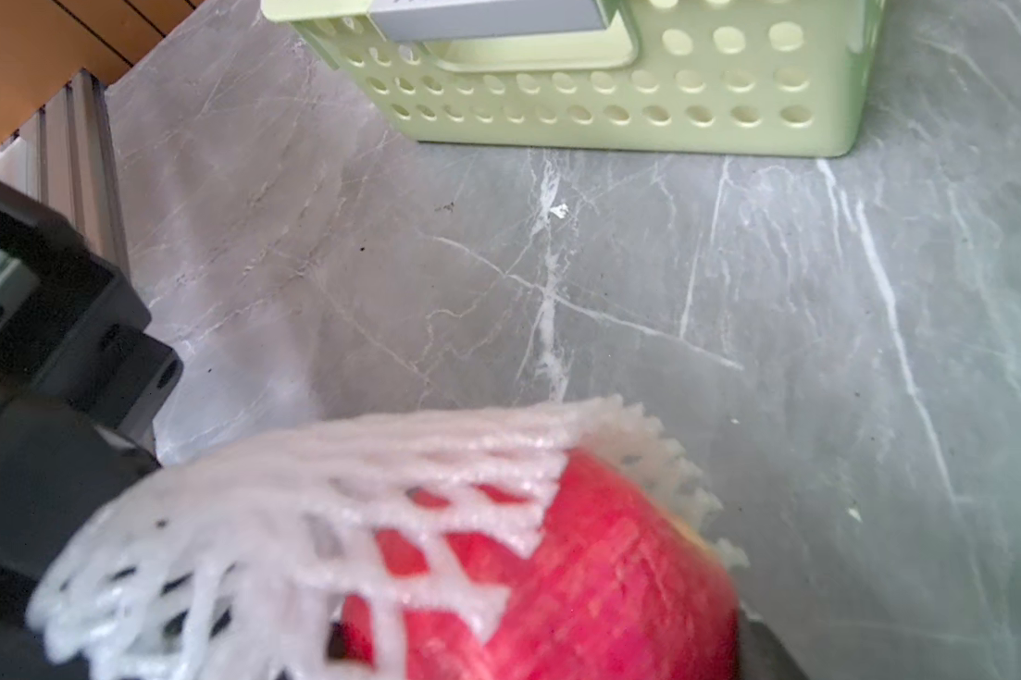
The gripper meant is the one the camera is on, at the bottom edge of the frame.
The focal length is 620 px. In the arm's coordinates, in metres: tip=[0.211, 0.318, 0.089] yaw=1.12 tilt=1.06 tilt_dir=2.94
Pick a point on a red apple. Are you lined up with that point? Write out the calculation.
Red apple: pixel (540, 655)
Going straight down, the gripper lands at: (549, 658)
Offset right in the image: about 0.007 m
Offset up in the image: about -0.001 m
Image right, in the arm's axes = (cos(yaw), sin(yaw)) = (cos(1.12), sin(1.12)) = (0.436, 0.900)
Image up, in the arm's axes = (-sin(yaw), cos(yaw)) = (-0.900, 0.436)
Move = offset right * image right + offset up * image up = 0.007 * (0.436, 0.900) + (-0.001) * (-0.900, 0.436) = (0.004, 0.006) m
Goal = tip + move = (0.211, 0.318) + (0.004, 0.006) = (0.215, 0.324) m
Length of the move = sqrt(0.004^2 + 0.006^2) = 0.007 m
Lined up (within 0.02 m)? 0.007 < 0.02, so yes
